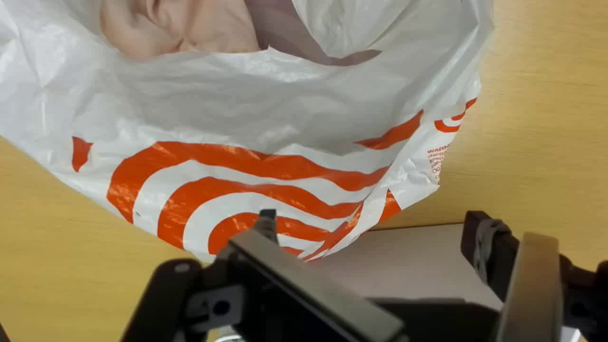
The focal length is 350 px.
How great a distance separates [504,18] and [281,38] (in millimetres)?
223

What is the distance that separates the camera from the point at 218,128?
8.80 inches

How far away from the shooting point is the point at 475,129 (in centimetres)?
41.1

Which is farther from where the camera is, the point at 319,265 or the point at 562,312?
the point at 319,265

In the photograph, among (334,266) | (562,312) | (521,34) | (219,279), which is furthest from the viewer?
(334,266)

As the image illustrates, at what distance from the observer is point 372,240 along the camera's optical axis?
48.3cm

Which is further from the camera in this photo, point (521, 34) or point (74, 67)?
point (521, 34)

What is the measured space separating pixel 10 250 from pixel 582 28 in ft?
2.62

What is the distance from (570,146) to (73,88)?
1.666ft

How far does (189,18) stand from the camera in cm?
28.7

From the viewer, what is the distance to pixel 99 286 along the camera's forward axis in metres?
0.57

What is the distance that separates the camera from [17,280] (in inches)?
22.46

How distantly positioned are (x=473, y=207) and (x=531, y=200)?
7.4cm

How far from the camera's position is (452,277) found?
16.42 inches

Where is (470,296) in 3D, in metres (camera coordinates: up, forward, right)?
(-0.140, 0.392, 0.185)

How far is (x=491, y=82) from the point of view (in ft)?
1.25

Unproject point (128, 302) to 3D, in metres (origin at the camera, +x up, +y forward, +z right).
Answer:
(-0.221, 0.595, -0.303)

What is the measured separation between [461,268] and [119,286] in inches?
20.61

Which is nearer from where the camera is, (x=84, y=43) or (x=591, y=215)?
(x=84, y=43)

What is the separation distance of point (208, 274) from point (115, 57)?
7.16 inches

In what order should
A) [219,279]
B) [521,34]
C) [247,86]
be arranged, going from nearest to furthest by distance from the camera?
1. [219,279]
2. [247,86]
3. [521,34]

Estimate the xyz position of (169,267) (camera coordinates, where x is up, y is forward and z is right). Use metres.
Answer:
(-0.028, 0.101, -0.040)

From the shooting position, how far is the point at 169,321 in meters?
0.08
